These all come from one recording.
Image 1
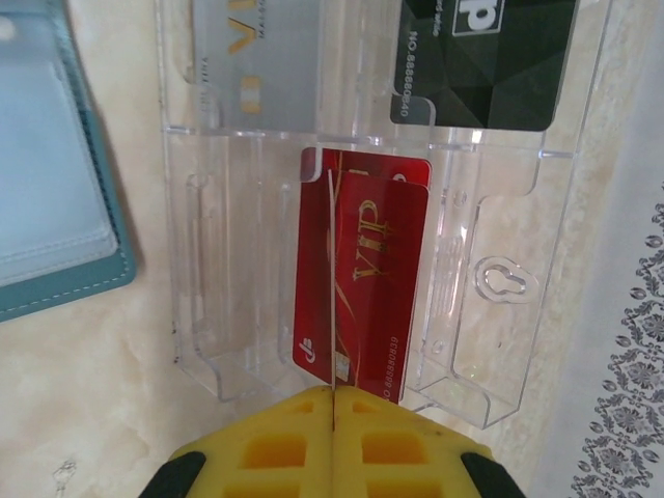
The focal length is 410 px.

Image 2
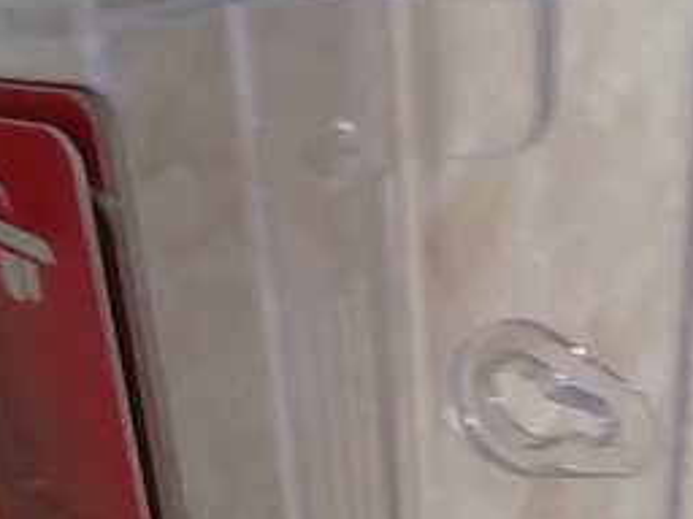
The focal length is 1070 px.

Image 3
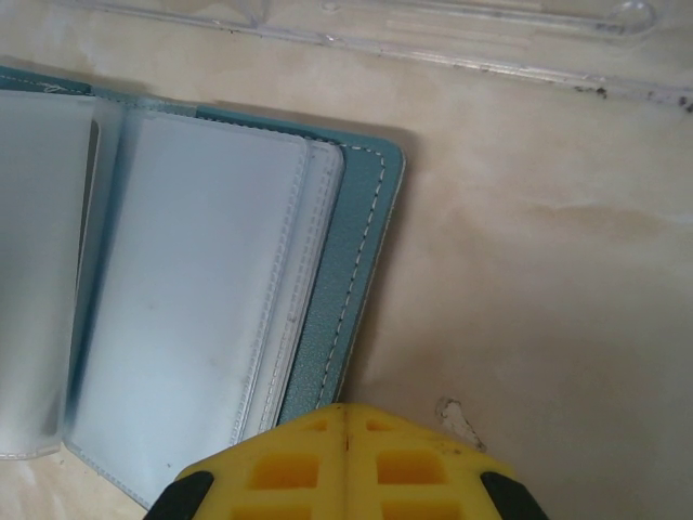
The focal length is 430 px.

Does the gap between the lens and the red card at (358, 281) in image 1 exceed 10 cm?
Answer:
Yes.
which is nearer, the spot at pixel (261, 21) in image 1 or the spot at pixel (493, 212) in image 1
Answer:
The spot at pixel (261, 21) in image 1.
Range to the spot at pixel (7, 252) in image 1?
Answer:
11.7 cm.
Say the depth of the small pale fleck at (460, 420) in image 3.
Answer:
8.5 cm.
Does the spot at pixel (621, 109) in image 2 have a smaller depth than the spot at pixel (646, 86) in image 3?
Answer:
No.
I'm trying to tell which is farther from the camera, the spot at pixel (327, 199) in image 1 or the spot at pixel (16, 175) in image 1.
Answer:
The spot at pixel (327, 199) in image 1.
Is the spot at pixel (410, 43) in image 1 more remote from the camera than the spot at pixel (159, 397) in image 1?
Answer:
No.
